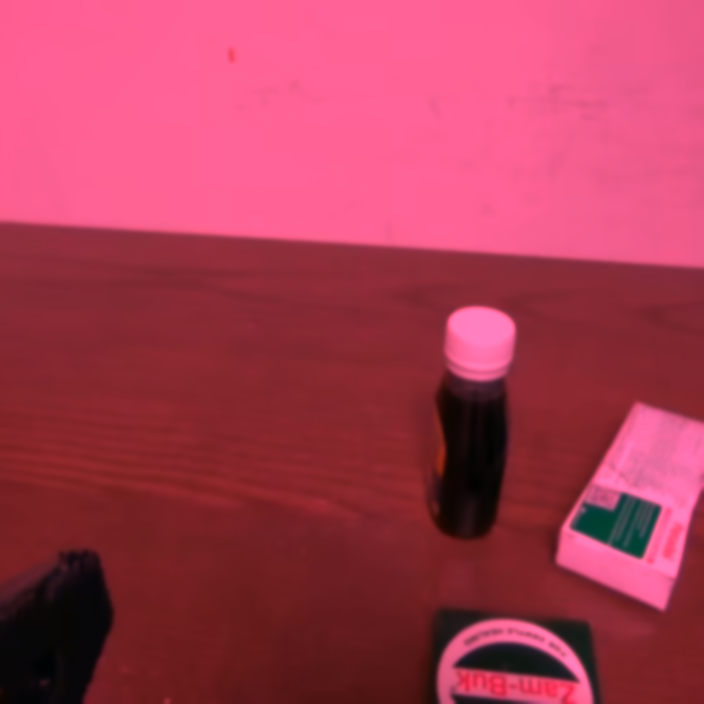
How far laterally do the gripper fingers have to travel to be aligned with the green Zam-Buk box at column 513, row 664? Compared with the fingertips, the green Zam-Buk box at column 513, row 664 sits off to the side by 4 centimeters to the right.
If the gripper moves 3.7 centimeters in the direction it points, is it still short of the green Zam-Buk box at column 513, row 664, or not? Yes.
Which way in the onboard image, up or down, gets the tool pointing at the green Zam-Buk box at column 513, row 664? To line up on the green Zam-Buk box at column 513, row 664, the camera view shows the gripper should go down.
